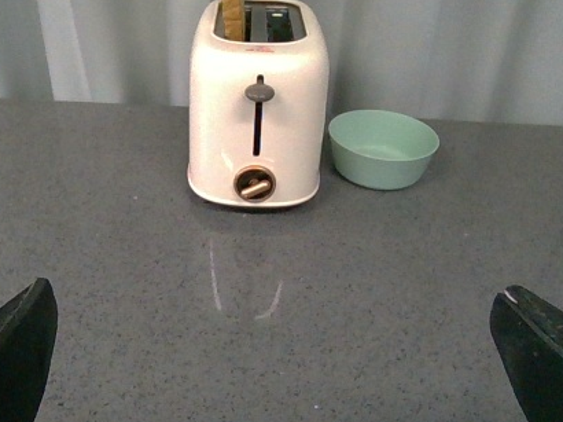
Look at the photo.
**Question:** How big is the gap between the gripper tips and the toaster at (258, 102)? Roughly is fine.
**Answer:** It measures 0.37m.

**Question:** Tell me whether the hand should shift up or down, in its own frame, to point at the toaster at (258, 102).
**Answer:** It's down.

